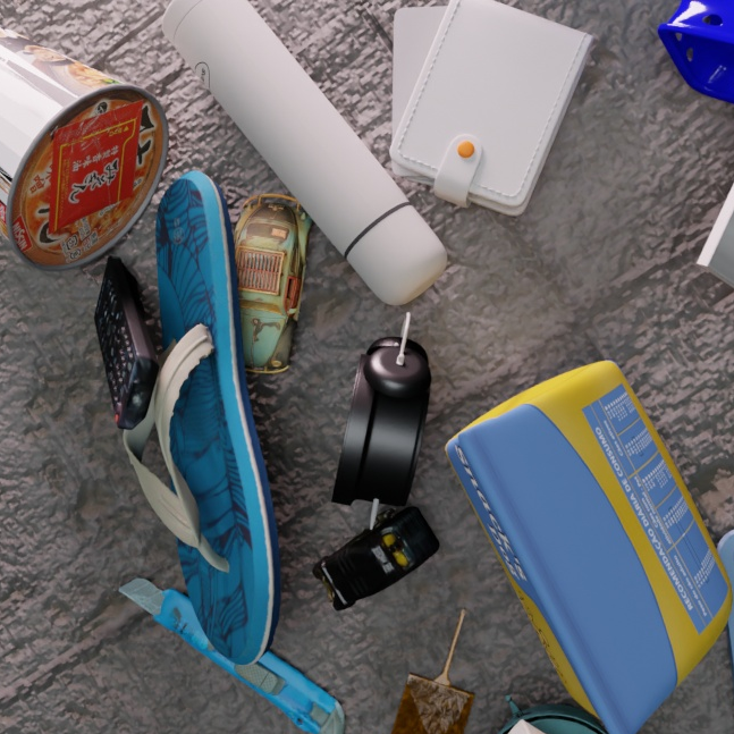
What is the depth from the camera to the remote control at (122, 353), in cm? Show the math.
Opposite edges: (108, 257), (142, 421)
Physical size across the view ≈ 9.8 cm
Size in the image = √((142 - 108)² + (421 - 257)²) = 167 px
Focal length ≈ 1040 px
Distance = focal length · physical size / size in the image = 1040 · 9.8 / 167 = 61.0 cm
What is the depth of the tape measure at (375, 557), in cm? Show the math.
Opposite edges: (327, 591), (428, 522)
Physical size across the view ≈ 7.3 cm
Size in the image = √((428 - 327)² + (591 - 522)²) = 122 px
Distance = focal length · physical size / size in the image = 1040 · 7.3 / 122 = 62.2 cm
